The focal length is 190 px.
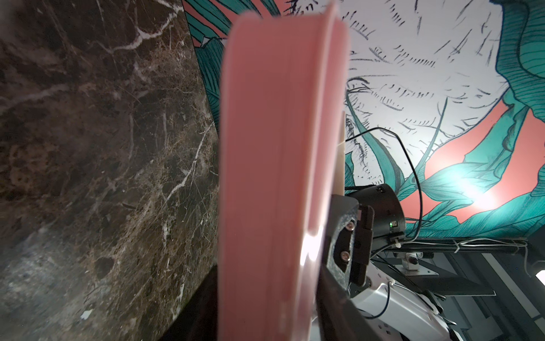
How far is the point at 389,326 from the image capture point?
32.0 cm

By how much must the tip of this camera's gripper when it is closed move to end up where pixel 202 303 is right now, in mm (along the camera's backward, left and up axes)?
(25, 22, 4)

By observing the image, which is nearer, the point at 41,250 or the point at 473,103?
the point at 41,250

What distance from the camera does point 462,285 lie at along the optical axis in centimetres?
58.3

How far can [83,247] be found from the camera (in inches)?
5.70

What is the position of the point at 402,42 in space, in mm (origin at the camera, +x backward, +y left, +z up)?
(-367, -261, 219)

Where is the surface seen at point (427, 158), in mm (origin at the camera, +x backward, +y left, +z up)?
(-498, -419, 15)

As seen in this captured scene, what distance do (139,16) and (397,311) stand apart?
498mm

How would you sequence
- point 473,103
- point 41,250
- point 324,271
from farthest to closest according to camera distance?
point 473,103 > point 41,250 > point 324,271

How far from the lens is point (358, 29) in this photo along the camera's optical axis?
0.362m

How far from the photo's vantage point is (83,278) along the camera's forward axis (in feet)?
0.474

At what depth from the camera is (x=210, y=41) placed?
39.5 centimetres

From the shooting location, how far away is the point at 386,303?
0.924ft

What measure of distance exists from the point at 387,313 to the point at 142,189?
376mm

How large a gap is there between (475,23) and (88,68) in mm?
575

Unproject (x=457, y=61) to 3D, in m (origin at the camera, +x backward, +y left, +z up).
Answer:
(-0.375, -0.376, 0.189)

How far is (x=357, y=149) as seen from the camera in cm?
50.3

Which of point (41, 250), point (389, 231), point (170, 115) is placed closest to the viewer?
point (41, 250)

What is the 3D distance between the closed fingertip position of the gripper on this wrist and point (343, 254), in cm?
7.7

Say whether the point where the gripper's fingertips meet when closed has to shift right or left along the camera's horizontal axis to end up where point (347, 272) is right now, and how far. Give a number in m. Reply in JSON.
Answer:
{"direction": "right", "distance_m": 0.061}

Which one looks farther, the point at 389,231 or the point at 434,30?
the point at 434,30

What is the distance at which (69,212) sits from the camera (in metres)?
0.137

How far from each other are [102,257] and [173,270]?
10.8 cm

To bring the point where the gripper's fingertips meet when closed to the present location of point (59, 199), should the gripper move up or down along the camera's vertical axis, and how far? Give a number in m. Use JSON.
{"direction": "up", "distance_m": 0.028}

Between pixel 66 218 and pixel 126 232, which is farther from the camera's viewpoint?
pixel 126 232

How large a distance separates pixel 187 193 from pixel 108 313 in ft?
0.496

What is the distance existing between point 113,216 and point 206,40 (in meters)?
0.362
